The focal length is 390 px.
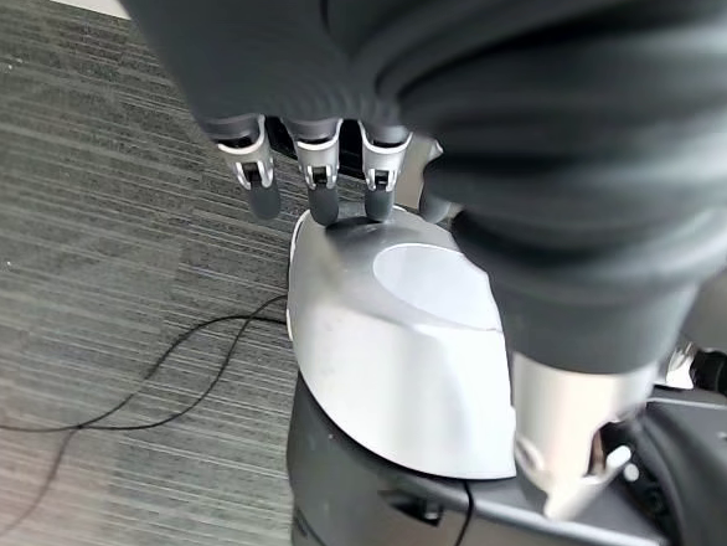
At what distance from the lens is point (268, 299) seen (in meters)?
0.796

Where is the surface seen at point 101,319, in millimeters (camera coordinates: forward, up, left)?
(798, -96, 526)

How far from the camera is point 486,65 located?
5.1 centimetres

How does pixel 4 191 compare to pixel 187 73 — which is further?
pixel 4 191

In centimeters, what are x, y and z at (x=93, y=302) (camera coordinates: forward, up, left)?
(80.0, -6.1, 54.1)

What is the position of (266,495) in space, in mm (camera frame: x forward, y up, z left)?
(778, -460, 201)

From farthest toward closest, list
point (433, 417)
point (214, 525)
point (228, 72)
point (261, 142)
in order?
1. point (214, 525)
2. point (261, 142)
3. point (433, 417)
4. point (228, 72)

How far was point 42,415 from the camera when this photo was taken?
78.9 cm

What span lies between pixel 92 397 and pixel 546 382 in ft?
3.128

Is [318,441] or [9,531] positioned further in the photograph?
[9,531]

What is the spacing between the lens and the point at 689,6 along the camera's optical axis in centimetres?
3.8

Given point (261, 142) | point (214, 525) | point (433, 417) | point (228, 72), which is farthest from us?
point (214, 525)

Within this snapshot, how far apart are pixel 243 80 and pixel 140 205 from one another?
84.7 cm

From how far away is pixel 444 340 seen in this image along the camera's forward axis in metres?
0.101

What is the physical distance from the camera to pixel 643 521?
9.9cm

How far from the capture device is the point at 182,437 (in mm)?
783

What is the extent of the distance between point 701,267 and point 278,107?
0.083m

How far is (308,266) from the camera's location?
0.143 meters

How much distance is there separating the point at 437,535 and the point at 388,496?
0.057 ft

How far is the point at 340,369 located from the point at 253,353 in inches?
28.63

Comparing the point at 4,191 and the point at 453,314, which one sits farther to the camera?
the point at 4,191

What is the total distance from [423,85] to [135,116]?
0.934 meters

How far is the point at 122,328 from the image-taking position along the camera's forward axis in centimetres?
79.6
